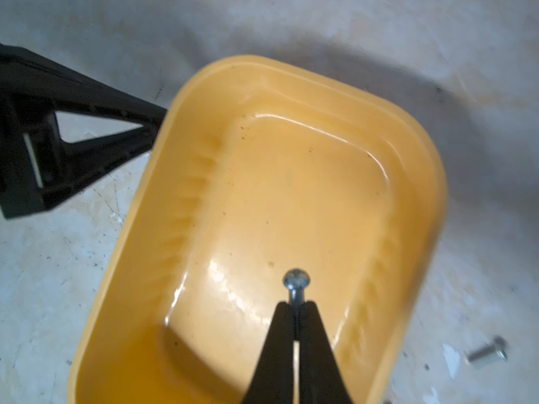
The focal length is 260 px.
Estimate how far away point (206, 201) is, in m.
0.215
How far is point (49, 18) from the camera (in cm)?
25.7
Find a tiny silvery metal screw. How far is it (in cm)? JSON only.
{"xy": [490, 353], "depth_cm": 18.0}
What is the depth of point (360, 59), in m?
0.207
